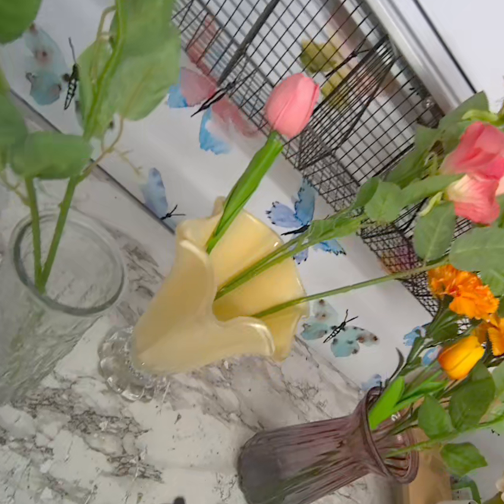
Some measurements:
<question>Suppose a lens blur is added that grows stronger with distance from the camera. Which of the purple vase or the pink bud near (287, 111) would be less blurred?</question>
<answer>the pink bud</answer>
<question>Does the pink bud miss out on being the more distant of it and the purple vase from the lens?</question>
<answer>yes</answer>
